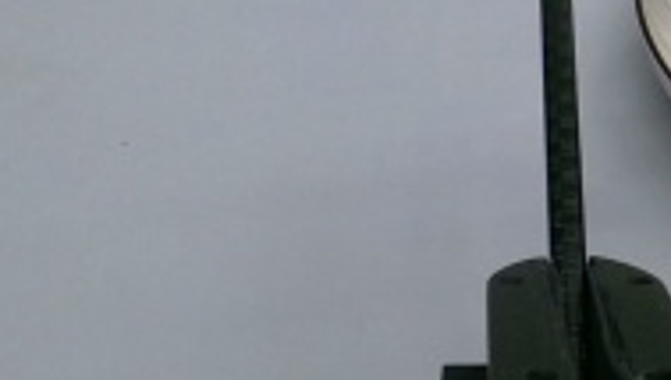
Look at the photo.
Of the point at x=257, y=1 and the point at x=133, y=285, the one with the larger depth is the point at x=257, y=1.
Seen from the camera, of the point at x=608, y=8 and the point at x=328, y=296 the further one is the point at x=608, y=8.
The distance from the camera to the point at x=385, y=136 is 9.9 in.
